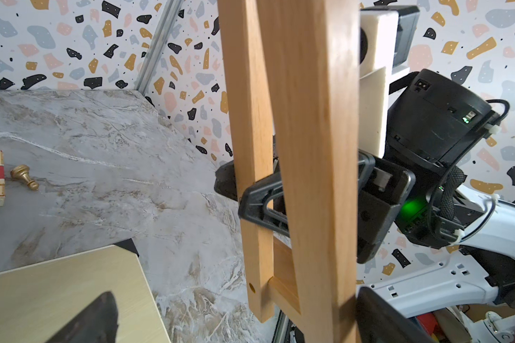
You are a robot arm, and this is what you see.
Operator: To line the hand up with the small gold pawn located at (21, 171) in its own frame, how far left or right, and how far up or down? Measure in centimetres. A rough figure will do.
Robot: The gripper should go 34 cm to the left and 9 cm down.
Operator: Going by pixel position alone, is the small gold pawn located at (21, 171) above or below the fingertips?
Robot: The small gold pawn located at (21, 171) appears above the fingertips in the picture.
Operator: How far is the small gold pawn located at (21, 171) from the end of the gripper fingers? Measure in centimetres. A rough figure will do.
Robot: Close to 44 cm.
